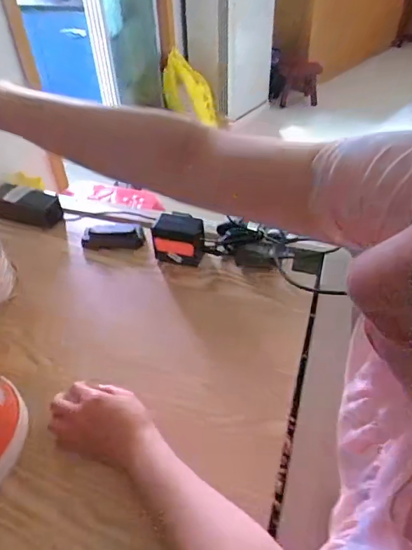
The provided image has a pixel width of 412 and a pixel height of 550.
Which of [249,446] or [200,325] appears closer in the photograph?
[249,446]

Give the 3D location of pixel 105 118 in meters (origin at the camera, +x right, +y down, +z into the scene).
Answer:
(-0.098, -0.153, 0.429)

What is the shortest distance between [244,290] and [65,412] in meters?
0.326

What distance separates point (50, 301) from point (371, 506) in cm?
52.8

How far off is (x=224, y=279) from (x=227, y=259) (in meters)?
0.035

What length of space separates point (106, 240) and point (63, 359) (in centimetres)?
23.9

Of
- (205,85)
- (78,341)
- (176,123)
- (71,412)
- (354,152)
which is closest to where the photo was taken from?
(354,152)

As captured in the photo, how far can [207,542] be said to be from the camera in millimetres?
438

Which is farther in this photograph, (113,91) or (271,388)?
(113,91)

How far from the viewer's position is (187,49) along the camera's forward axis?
2.088m

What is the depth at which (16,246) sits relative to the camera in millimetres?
782

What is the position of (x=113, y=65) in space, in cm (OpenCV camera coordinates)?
(-44.0, -99.9, 210.1)

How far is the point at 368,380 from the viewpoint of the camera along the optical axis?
35.9cm

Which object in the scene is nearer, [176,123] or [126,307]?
[176,123]

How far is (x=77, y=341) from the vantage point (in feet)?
2.080

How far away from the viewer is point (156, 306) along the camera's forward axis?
690 millimetres

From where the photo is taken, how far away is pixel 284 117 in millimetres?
2257

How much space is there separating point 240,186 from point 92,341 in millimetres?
331

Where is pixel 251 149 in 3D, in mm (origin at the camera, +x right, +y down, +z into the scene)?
(43, -119, 418)

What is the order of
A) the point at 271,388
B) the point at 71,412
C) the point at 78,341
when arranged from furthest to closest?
the point at 78,341 → the point at 271,388 → the point at 71,412

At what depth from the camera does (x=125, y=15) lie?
1.939 m

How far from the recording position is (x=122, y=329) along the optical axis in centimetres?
65.6

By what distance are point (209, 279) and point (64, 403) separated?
0.302 meters
